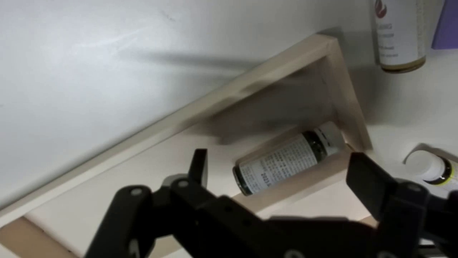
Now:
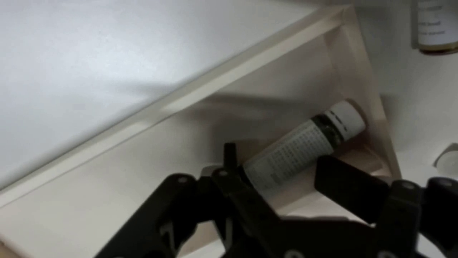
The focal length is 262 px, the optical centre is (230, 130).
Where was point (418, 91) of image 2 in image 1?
[385, 100]
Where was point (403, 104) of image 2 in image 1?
[373, 111]
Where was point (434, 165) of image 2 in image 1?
[404, 162]
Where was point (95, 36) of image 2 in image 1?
[105, 67]
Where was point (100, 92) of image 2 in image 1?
[111, 111]
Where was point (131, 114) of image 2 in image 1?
[137, 128]
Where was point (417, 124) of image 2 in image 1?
[387, 128]
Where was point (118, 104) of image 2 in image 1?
[127, 120]
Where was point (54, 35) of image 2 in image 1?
[72, 68]
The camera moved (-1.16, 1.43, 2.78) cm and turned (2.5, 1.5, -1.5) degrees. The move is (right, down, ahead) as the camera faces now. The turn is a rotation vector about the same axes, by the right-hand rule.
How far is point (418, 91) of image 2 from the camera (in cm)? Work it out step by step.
Match in image 1: (385, 100)
Lens distortion: small
Corrected for the turn = (385, 100) rotated by (-2.5, -1.5, 1.5) degrees = (376, 116)
Parallax in x = 376 - 418 = -42 px
Pixels from centre = 376 - 230 = 146 px
Depth = (focal length * move right - pixels from centre * move ahead) / parallax = (262 * (-1.16) - 146 * 2.78) / (-42) = (-303.92 - 405.88) / (-42) = -709.8 / (-42) = 16.9 cm
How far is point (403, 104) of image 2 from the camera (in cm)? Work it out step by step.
Match in image 1: (373, 111)
Lens distortion: small
Corrected for the turn = (373, 111) rotated by (-2.5, -1.5, 1.5) degrees = (364, 126)
Parallax in x = 364 - 403 = -39 px
Pixels from centre = 364 - 230 = 134 px
Depth = (focal length * move right - pixels from centre * move ahead) / parallax = (262 * (-1.16) - 134 * 2.78) / (-39) = (-303.92 - 372.52) / (-39) = -676.44 / (-39) = 17.3 cm
